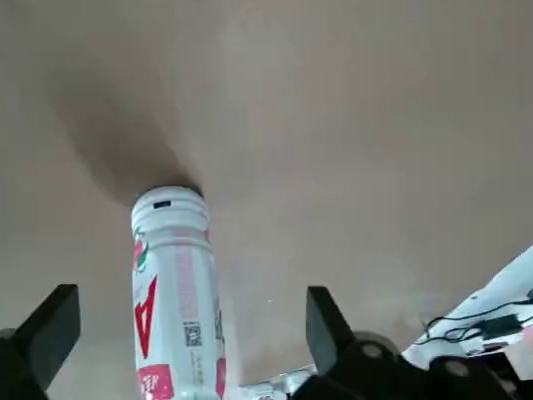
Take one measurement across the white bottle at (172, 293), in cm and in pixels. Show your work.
Real size: about 6.0 cm
Opposite edges: (133, 296), (217, 291)
Size in the image = sqrt((217 - 133)^2 + (296 - 291)^2) = 84 px
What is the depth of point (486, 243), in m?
0.514
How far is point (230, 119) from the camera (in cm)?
27.4
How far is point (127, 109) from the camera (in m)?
0.253
